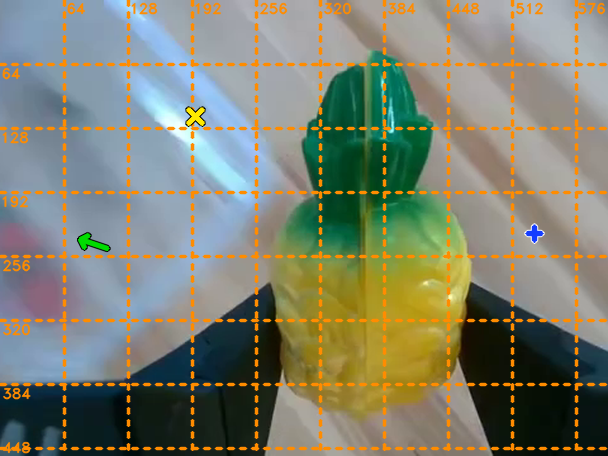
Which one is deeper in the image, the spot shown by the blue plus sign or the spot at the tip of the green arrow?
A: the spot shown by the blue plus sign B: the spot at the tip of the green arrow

B: the spot at the tip of the green arrow

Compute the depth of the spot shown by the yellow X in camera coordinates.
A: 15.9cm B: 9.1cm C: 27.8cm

C: 27.8cm

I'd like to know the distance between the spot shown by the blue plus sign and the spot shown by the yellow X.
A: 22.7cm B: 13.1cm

A: 22.7cm

